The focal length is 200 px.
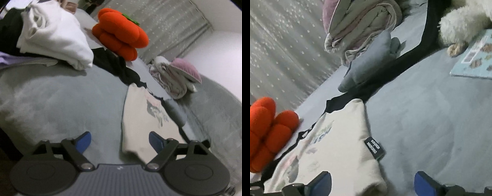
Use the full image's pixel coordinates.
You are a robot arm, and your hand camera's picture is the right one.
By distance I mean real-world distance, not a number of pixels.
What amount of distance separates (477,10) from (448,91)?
0.443 feet

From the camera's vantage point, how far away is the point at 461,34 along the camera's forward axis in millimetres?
220

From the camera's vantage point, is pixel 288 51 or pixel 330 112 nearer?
pixel 330 112

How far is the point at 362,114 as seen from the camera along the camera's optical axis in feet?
1.05

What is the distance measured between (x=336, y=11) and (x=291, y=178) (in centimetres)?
88.5

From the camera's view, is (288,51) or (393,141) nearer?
(393,141)

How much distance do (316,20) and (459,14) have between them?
2.35 m

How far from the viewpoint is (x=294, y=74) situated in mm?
2412

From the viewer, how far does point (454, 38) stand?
0.768 feet

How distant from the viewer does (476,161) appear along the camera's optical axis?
11.0 centimetres

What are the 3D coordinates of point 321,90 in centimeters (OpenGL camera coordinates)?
(-31.3, 5.2, -121.9)

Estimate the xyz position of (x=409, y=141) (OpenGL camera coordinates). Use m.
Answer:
(0.036, -0.041, -0.181)

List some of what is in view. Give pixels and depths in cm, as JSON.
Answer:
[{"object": "small black label", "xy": [374, 148], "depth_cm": 20.6}, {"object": "small grey cushion", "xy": [370, 59], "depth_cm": 49.8}]

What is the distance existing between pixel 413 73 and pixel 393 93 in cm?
4.9

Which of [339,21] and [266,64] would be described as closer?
[339,21]

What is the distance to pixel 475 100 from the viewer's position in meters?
0.16

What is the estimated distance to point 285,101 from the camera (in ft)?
8.17

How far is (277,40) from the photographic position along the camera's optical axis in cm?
226.9
